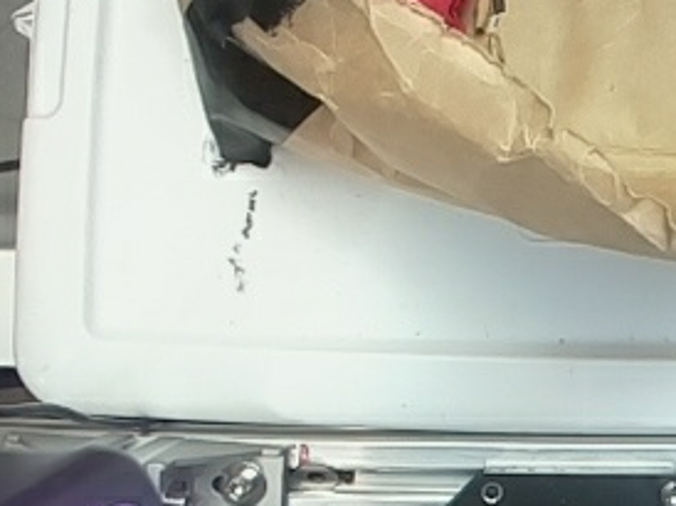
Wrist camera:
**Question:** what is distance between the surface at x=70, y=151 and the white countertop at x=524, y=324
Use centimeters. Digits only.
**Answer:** 17.7

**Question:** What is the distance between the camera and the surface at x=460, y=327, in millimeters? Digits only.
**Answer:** 284

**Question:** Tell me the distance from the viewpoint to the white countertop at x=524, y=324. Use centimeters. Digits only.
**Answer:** 28.0

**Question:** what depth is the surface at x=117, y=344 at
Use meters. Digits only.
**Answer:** 0.306

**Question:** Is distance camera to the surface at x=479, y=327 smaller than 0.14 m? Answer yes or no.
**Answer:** No

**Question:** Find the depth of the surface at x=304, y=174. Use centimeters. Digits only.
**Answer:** 29.6

